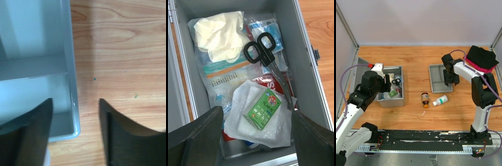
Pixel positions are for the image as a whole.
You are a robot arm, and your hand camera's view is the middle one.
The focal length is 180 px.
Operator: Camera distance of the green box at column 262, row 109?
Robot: Roughly 26.6 centimeters from the viewpoint.
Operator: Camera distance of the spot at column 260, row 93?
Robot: Roughly 28.3 centimeters from the viewpoint.
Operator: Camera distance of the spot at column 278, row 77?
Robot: Roughly 30.9 centimeters from the viewpoint.
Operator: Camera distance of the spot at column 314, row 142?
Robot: Roughly 8.7 centimeters from the viewpoint.
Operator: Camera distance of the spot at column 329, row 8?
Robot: Roughly 36.9 centimeters from the viewpoint.
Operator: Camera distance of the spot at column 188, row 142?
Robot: Roughly 8.0 centimeters from the viewpoint.
